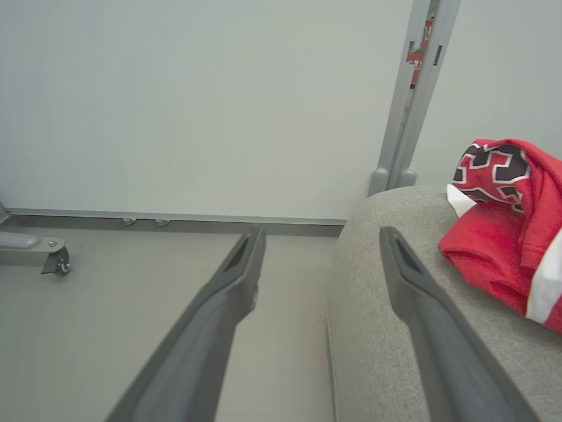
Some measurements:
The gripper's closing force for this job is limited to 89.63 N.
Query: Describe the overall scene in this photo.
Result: A gripper's two dark fingers reach into view above a plain grey floor and a speckled grey upholstered surface. A red, white and black cloth lies on the upholstery at the right. Behind them are pale panels, with a metal upright between them.
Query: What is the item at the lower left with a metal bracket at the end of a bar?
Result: It looks like a small caster wheel on the end of a metal leg.
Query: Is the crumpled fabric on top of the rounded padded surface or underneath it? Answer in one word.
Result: On
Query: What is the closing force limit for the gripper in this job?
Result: The closing force limit is 89.63 N.
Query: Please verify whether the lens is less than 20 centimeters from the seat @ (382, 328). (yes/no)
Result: no
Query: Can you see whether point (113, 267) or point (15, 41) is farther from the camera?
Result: point (113, 267)
